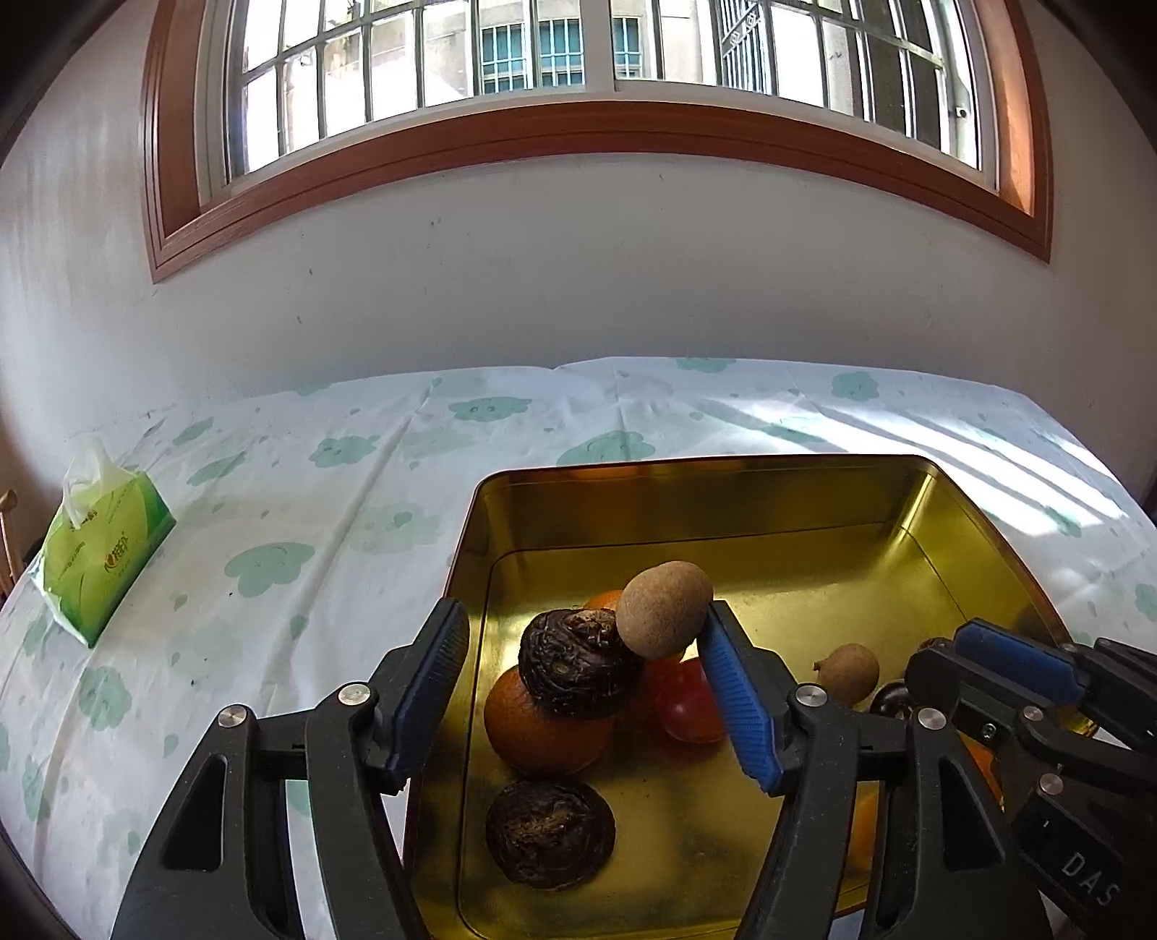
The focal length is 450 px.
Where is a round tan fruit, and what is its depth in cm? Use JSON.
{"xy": [666, 609], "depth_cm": 10.2}
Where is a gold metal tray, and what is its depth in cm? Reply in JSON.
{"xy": [724, 500], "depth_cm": 20.3}
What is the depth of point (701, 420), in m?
0.32
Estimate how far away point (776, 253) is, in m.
0.45
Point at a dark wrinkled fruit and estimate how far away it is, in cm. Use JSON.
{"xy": [579, 673], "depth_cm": 11.0}
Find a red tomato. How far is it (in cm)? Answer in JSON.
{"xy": [691, 702], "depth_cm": 12.7}
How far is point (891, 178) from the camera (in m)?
0.35
